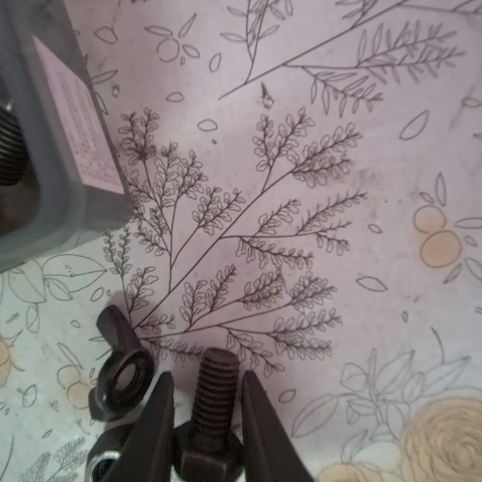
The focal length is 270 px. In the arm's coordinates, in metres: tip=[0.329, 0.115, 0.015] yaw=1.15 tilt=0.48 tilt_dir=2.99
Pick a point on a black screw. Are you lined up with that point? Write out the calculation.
Black screw: pixel (213, 411)
Spot straight below the gripper: (206, 389)
Gap right in the image: about 0.003 m
Gap up in the image: about -0.003 m
Image right, in the arm's axes = (cos(yaw), sin(yaw)) = (cos(1.15), sin(1.15)) = (0.408, 0.913)
Image up, in the arm's axes = (-sin(yaw), cos(yaw)) = (-0.913, 0.408)
Move = gap right * image right + gap up * image up = 0.003 * (0.408, 0.913) + (-0.003) * (-0.913, 0.408) = (0.004, 0.002) m
Target = tip + move = (0.329, 0.115) + (0.004, 0.002) = (0.333, 0.117) m
Distance to move = sqrt(0.004^2 + 0.002^2) = 0.004 m
Lined up (within 0.02 m)? 0.004 < 0.02, so yes
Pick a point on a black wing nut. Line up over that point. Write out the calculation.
Black wing nut: pixel (120, 375)
Spot straight below the gripper: (206, 389)
Gap right in the image: about -0.028 m
Gap up in the image: about 0.006 m
Image right, in the arm's axes = (cos(yaw), sin(yaw)) = (cos(1.15), sin(1.15)) = (0.408, 0.913)
Image up, in the arm's axes = (-sin(yaw), cos(yaw)) = (-0.913, 0.408)
Move = gap right * image right + gap up * image up = -0.028 * (0.408, 0.913) + 0.006 * (-0.913, 0.408) = (-0.017, -0.023) m
Target = tip + move = (0.329, 0.115) + (-0.017, -0.023) = (0.312, 0.092) m
Distance to move = sqrt((-0.017)^2 + (-0.023)^2) = 0.029 m
Lined up to begin with (within 0.02 m)? 0.029 >= 0.02, so no
